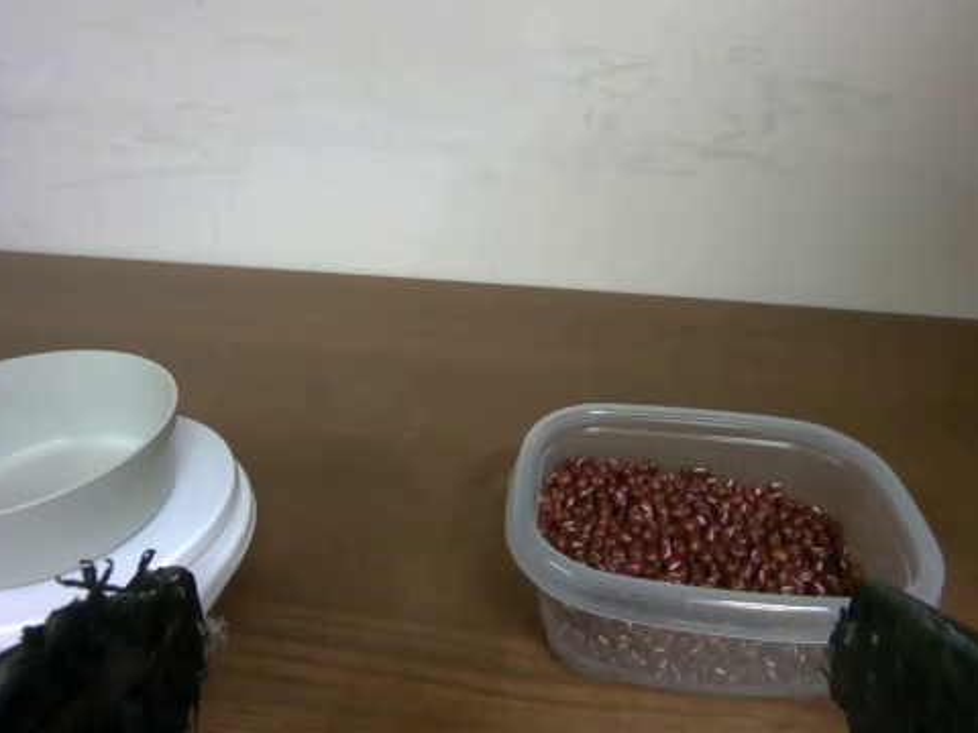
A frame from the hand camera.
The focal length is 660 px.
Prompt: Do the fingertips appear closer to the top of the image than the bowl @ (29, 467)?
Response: no

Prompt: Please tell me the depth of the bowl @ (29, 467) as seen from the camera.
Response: 0.309 m

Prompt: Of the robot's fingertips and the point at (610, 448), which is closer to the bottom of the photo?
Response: the robot's fingertips

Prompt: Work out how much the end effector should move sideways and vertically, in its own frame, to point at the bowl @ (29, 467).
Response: 0.236 m left, then 0.101 m down

